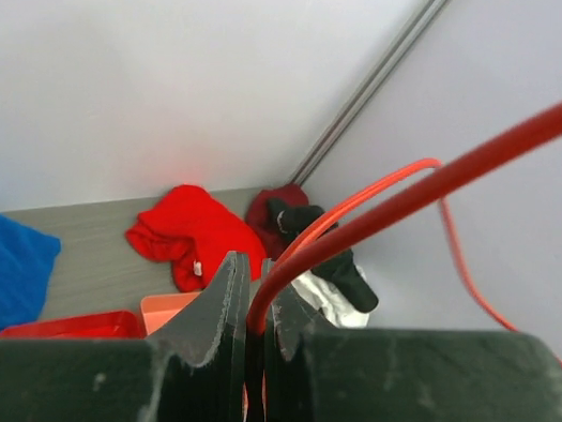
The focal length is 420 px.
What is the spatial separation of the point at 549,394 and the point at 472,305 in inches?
31.58

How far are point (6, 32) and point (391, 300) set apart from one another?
2.572 ft

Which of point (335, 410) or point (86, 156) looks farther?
point (86, 156)

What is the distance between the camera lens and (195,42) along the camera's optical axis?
588mm

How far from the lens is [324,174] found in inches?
38.85

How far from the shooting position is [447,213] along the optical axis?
2.460 ft

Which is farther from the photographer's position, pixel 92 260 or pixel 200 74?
pixel 92 260

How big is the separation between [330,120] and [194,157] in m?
0.32

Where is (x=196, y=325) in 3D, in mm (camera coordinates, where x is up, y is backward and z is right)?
(-22, -81, -17)

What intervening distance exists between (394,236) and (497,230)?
7.87 inches

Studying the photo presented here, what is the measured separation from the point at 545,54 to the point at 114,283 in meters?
0.76

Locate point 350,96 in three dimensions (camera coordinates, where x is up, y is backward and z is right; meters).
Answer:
(0.237, -0.883, 0.144)

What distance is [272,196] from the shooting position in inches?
37.45

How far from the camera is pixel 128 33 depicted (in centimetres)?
52.8

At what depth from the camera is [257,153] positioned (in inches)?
35.39

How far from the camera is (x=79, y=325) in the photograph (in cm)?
59.3

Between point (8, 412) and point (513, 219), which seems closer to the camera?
point (8, 412)

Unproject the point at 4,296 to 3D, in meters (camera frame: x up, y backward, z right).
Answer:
(-0.119, -0.566, -0.387)

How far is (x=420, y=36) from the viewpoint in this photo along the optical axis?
0.78 meters

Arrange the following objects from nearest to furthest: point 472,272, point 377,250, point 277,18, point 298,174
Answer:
1. point 277,18
2. point 472,272
3. point 377,250
4. point 298,174

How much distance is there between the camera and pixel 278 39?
2.168ft

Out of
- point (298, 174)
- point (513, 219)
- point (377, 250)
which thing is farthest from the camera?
point (298, 174)

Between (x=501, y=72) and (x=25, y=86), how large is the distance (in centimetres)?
69.8
